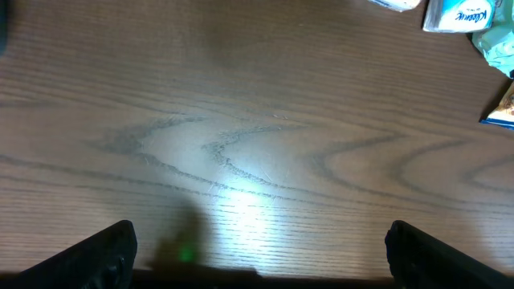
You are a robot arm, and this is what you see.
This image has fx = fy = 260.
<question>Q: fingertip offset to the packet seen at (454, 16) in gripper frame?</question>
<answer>17.5 cm to the right, then 7.4 cm up, then 18.8 cm forward</answer>
